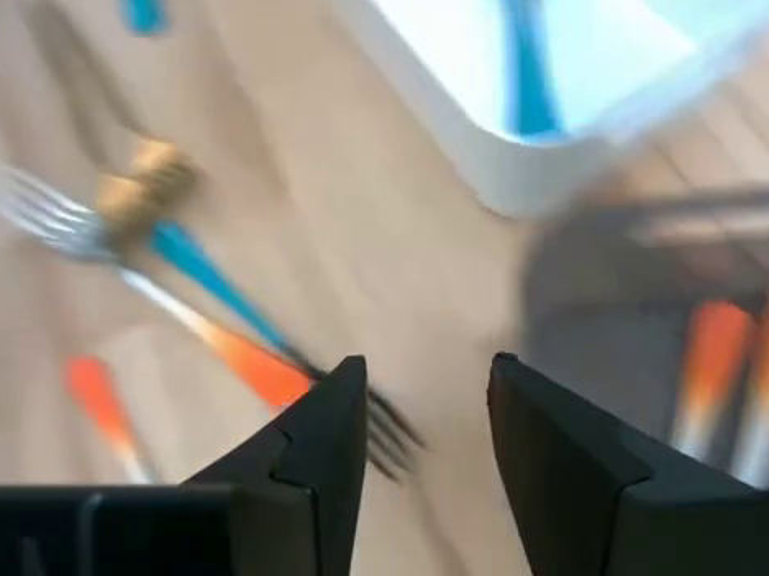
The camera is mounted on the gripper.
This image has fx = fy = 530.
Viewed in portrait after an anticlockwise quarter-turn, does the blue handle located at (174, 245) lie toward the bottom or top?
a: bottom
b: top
a: bottom
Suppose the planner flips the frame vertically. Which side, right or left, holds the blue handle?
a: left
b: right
a: left
